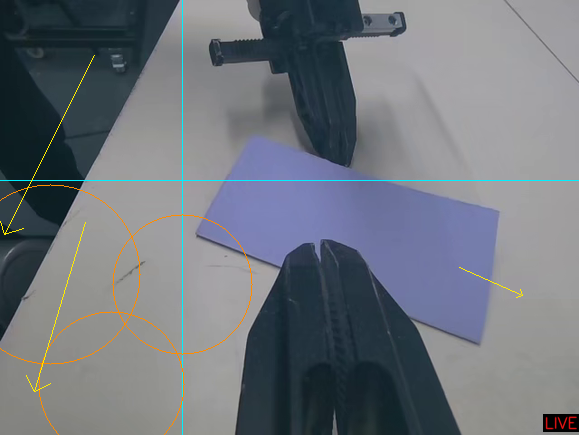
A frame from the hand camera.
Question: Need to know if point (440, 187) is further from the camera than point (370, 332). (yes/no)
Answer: Yes

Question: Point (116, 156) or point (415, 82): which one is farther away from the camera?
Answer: point (415, 82)

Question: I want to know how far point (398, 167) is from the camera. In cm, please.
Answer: 21.4

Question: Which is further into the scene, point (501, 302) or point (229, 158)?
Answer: point (229, 158)

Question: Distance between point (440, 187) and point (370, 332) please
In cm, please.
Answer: 16.7

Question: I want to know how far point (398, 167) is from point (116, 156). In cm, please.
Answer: 16.8

